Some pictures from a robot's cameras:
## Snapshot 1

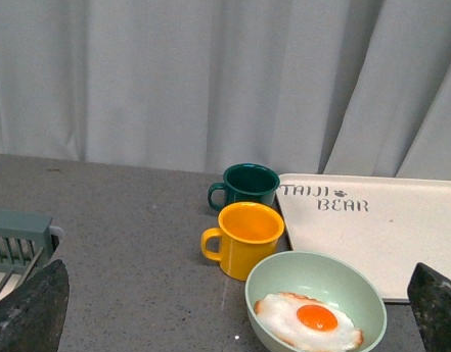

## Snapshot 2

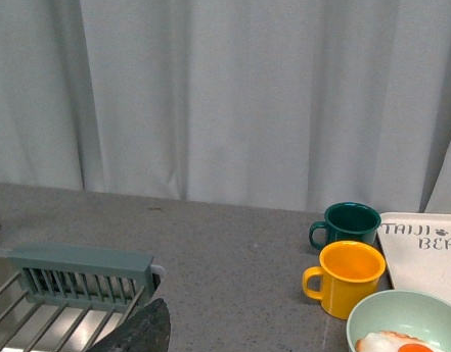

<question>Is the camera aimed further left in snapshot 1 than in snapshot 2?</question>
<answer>No.</answer>
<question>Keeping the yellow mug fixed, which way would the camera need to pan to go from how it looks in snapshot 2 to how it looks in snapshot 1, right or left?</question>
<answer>Right.</answer>
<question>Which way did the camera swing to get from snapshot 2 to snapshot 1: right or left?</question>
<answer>Right.</answer>
